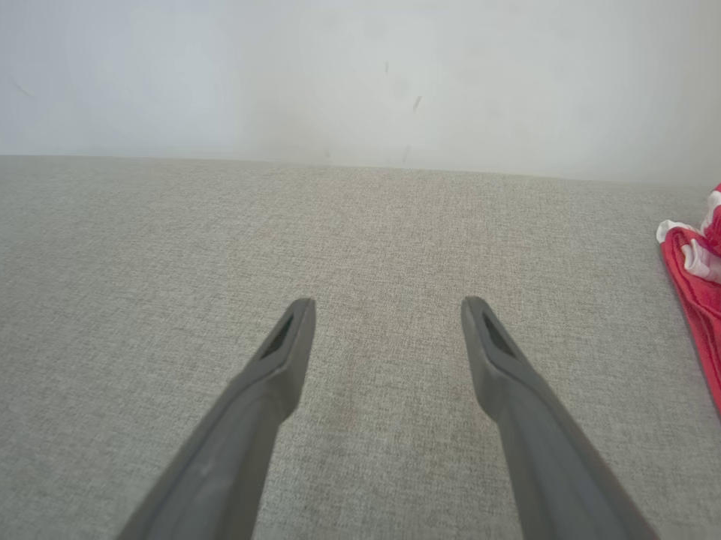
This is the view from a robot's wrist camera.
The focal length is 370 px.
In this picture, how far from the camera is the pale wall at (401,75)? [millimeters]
380 millimeters.

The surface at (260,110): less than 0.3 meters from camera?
No.

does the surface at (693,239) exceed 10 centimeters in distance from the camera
Yes.

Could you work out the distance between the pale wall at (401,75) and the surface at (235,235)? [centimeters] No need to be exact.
26 centimeters.

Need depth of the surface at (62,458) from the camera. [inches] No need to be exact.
6 inches.

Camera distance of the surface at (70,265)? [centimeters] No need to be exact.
23 centimeters.

